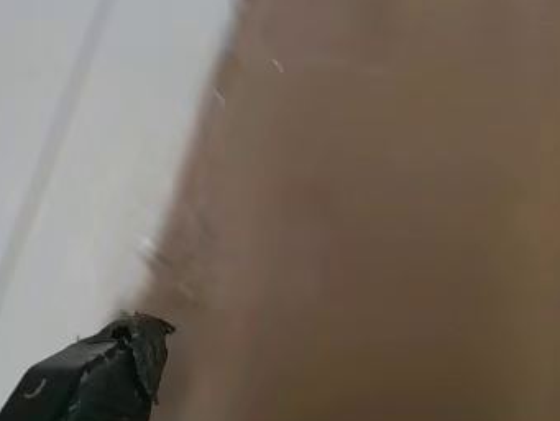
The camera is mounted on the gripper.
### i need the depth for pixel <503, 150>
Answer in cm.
11.8 cm

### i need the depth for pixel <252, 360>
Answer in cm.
10.5 cm

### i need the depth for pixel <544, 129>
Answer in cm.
11.8 cm

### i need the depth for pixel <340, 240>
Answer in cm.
11.3 cm

